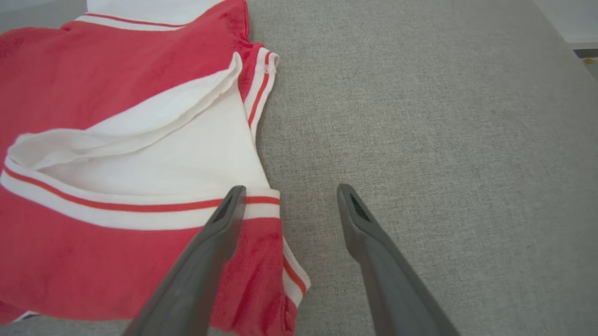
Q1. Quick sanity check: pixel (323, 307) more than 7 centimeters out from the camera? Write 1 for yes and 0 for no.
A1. 1

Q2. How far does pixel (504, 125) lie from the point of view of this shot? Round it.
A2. 15 centimeters

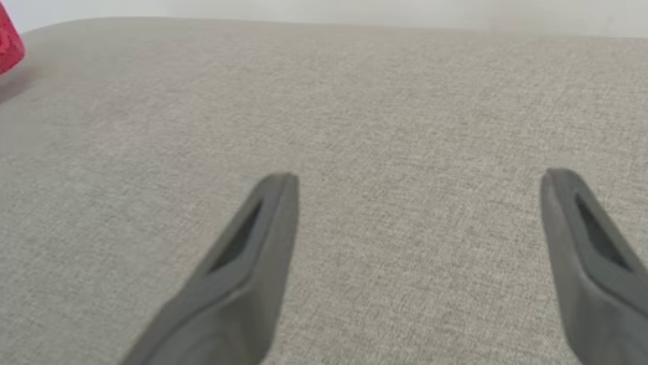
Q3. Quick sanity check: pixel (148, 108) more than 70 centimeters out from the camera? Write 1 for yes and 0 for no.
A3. 0

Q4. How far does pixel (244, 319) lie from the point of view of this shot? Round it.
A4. 9 centimeters

